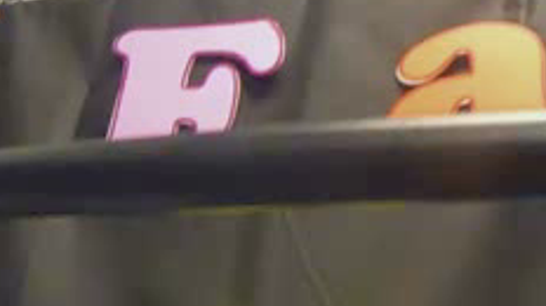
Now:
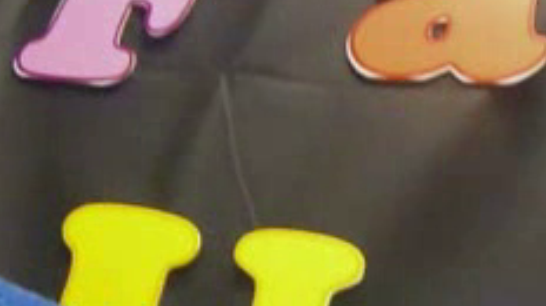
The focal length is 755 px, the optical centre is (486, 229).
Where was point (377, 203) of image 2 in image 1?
[440, 279]
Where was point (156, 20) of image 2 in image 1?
[203, 135]
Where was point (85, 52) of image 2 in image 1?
hidden
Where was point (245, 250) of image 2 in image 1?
out of view
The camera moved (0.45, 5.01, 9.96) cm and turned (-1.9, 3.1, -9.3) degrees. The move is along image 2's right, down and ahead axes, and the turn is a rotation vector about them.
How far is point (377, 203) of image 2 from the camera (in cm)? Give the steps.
Match in image 1: (440, 279)
Lens distortion: too large to triangulate
Estimated depth ≈ 73.8 cm
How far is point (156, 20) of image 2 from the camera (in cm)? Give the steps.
Match in image 1: (203, 135)
Lens distortion: too large to triangulate
Estimated depth ≈ 81.7 cm
